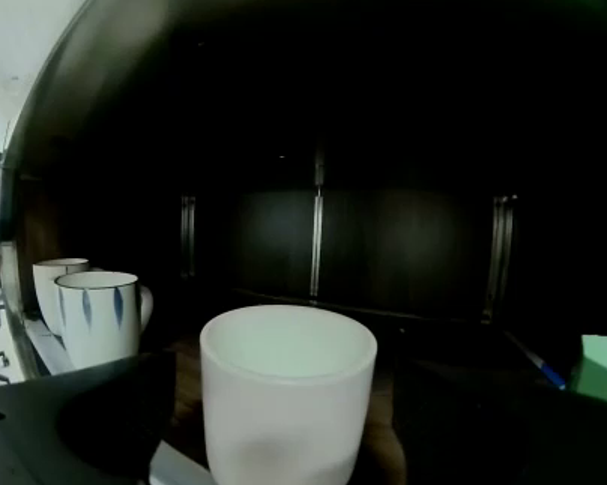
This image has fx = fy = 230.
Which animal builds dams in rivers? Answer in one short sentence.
Beavers build dams in rivers and streams.
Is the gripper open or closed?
The gripper is open, with its two dark jaws apart on either side of a white cup.
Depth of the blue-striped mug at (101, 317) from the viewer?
12.8 cm
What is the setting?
It looks like a dark indoor space, with cups on a brown surface in front of dark panels.
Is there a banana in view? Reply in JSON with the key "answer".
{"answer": "no"}
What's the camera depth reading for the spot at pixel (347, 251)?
45.1 cm
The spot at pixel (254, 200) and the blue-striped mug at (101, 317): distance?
41.6 cm
